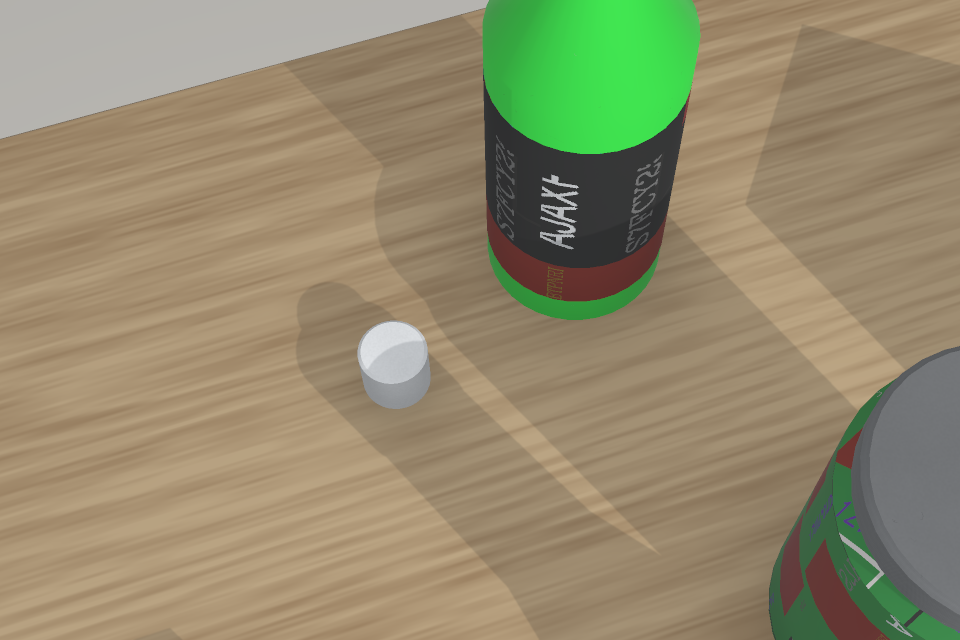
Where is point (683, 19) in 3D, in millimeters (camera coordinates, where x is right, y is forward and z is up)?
(60, 424, 89)

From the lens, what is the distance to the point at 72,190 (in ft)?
1.866

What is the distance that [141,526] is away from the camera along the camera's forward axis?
1.656ft

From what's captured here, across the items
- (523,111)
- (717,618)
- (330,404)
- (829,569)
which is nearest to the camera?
(829,569)

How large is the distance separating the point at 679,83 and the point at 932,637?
0.567 ft

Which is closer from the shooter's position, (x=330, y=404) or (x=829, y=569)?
(x=829, y=569)

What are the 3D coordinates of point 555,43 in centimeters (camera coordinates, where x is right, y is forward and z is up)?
(2.2, 41.1, 7.9)

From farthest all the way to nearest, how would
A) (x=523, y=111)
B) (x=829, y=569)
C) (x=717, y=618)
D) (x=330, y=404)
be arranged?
(x=330, y=404), (x=717, y=618), (x=523, y=111), (x=829, y=569)

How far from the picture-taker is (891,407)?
1.237 feet

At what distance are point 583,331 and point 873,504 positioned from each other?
187mm

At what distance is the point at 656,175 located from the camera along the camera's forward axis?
18.33 inches

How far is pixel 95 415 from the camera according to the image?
524 millimetres

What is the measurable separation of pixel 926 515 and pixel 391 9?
1523 mm

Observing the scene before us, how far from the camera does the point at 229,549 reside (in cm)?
50.0

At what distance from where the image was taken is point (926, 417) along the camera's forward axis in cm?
37.6

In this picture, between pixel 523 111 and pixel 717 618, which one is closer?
pixel 523 111

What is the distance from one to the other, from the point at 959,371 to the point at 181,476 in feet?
0.894

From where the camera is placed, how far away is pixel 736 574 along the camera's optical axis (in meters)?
0.493

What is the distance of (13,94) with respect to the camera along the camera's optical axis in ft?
5.755

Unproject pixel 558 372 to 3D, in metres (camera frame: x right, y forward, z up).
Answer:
(0.029, 0.529, -0.019)

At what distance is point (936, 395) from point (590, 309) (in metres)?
0.175

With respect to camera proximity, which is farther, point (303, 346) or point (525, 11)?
point (303, 346)

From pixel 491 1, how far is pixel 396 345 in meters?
0.132
